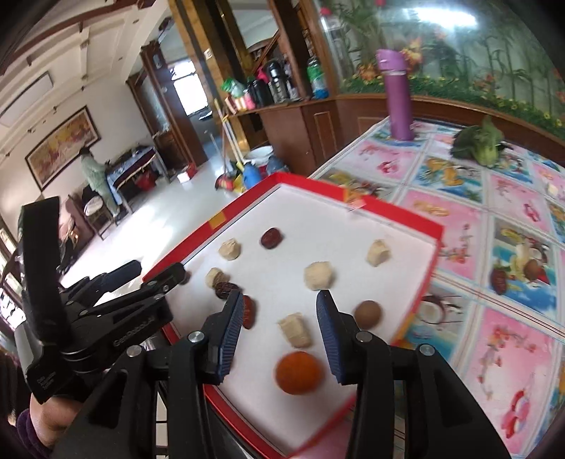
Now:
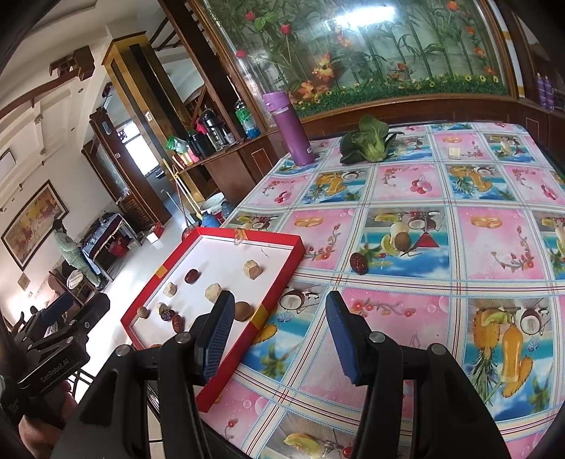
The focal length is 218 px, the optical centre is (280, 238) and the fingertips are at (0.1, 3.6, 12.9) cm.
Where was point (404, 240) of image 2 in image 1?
[535, 269]
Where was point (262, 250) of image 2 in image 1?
[381, 229]
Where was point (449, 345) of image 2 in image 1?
out of view
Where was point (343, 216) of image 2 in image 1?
[470, 216]
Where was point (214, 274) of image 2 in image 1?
[313, 244]
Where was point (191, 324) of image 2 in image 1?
[277, 321]
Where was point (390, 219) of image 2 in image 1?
[515, 238]
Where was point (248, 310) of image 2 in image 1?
[378, 316]
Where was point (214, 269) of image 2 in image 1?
[311, 238]
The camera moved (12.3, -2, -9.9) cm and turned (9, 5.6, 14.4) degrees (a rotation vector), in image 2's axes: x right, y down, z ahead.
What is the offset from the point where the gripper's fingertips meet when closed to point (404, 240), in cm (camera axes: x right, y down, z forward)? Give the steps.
Same point in image 1: (535, 269)
Lens distortion: too large to triangulate
Estimated depth ≈ 22.9 cm
Right of the camera ≈ 14.8 cm
Down from the camera ≈ 0.3 cm
Offset = (right, down, depth) − fingertips = (14.8, 0.3, 22.9) − (0.1, 3.6, 12.9) = (14.7, -3.3, 10.0) cm
Would closing now pinch that exact spot? no
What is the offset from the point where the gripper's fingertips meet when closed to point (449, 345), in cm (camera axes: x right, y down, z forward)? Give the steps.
Same point in image 1: out of view, so can't triangulate
Estimated depth ≈ 13.4 cm
Right of the camera ≈ 15.3 cm
Down from the camera ≈ 9.7 cm
Offset = (right, down, depth) − fingertips = (15.3, 9.7, 13.4) − (0.1, 3.6, 12.9) = (15.2, 6.1, 0.5) cm
Would closing now pinch that exact spot? no
